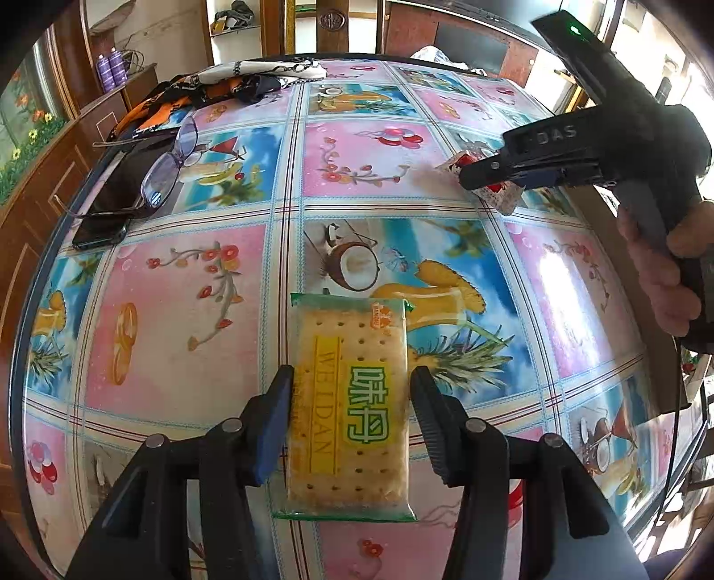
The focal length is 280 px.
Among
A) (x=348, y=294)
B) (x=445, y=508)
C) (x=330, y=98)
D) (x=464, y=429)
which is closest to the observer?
(x=464, y=429)

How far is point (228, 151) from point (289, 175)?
82 mm

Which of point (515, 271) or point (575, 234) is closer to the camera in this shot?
point (515, 271)

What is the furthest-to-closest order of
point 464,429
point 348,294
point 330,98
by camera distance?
point 330,98, point 348,294, point 464,429

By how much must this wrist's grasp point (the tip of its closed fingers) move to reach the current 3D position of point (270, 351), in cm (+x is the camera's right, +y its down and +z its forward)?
(-4.2, -0.9, 0.1)

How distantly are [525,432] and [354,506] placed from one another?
0.10 meters

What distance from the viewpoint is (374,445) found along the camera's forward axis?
0.301ft

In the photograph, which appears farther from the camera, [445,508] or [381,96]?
[381,96]

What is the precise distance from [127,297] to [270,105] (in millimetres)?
270

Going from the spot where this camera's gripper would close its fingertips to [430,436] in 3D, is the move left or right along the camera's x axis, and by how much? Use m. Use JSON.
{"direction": "right", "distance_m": 0.025}

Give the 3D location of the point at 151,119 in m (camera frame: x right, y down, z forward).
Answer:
(-0.277, -0.246, 0.233)

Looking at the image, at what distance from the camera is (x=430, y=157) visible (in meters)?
0.22

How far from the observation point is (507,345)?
0.14 meters

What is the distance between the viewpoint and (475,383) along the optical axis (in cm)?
13.1

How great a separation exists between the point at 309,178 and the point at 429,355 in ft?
0.50

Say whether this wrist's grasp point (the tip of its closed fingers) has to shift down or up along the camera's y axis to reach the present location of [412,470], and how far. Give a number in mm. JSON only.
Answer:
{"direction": "down", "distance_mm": 45}

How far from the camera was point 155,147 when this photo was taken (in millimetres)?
203

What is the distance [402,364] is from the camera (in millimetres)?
109

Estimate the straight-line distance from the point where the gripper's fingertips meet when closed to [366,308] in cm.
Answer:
3.2

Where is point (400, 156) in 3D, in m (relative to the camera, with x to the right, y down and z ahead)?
(0.039, -0.125, 0.215)

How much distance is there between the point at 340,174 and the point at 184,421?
0.642 feet

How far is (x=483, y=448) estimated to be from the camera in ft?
0.20

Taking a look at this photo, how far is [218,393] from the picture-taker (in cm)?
11.9

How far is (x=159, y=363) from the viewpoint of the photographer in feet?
0.40

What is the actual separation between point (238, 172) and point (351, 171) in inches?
3.66

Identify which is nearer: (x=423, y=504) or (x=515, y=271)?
(x=423, y=504)

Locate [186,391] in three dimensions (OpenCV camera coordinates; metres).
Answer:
(-0.088, 0.047, 0.117)
